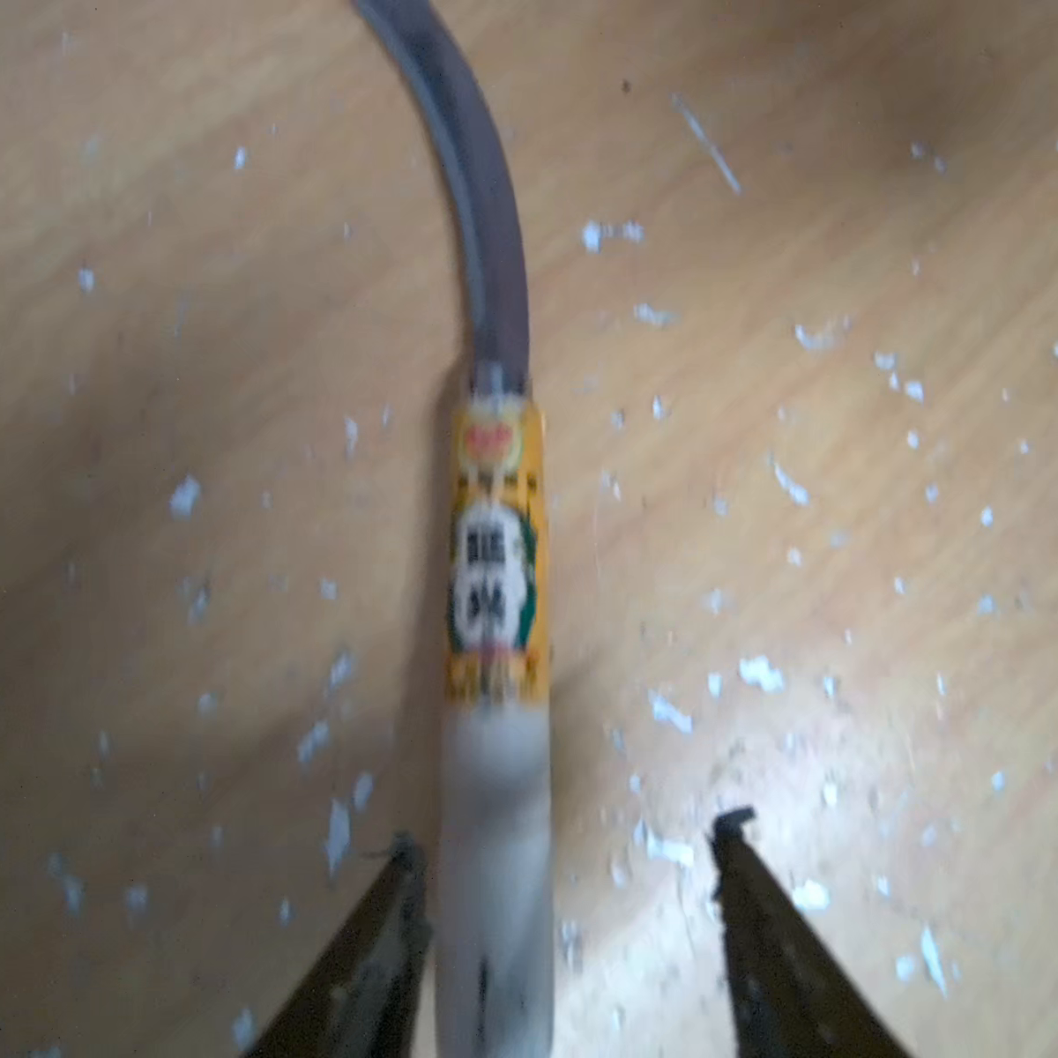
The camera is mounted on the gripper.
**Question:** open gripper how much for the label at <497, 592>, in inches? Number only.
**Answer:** 0.8

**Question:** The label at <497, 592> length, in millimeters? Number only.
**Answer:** 61

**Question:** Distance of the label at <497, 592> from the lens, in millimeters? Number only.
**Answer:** 123

